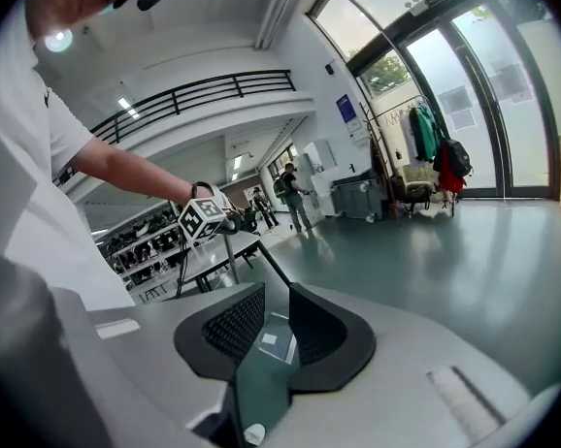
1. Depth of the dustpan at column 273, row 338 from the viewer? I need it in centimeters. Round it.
95 centimeters
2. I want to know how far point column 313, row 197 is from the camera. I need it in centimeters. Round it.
331 centimeters
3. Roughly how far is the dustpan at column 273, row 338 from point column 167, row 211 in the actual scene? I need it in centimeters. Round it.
257 centimeters
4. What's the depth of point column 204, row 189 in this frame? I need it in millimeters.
354 millimeters
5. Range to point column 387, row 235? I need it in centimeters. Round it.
157 centimeters
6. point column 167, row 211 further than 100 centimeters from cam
yes
